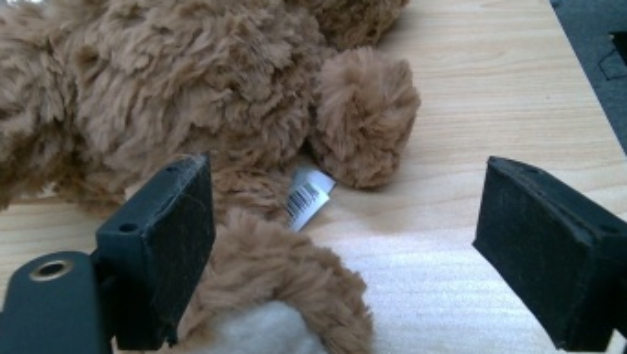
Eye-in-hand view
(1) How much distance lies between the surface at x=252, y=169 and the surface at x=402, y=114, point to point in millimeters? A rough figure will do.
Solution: About 66mm.
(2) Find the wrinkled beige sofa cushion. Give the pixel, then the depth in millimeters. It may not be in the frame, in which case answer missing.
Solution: missing
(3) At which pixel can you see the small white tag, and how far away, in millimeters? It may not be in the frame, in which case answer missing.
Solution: x=307, y=195, 196mm
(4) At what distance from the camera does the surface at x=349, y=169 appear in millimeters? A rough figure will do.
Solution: About 184mm.
